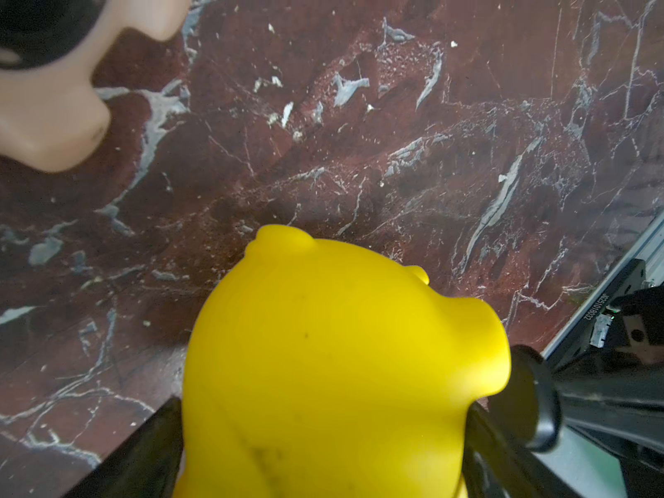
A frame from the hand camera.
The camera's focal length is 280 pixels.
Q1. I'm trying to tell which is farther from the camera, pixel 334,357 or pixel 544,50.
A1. pixel 544,50

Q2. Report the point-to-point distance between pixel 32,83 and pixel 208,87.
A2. about 68 mm

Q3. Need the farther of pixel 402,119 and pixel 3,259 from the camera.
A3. pixel 402,119

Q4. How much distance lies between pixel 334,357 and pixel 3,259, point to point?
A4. about 132 mm

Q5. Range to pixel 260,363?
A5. about 77 mm

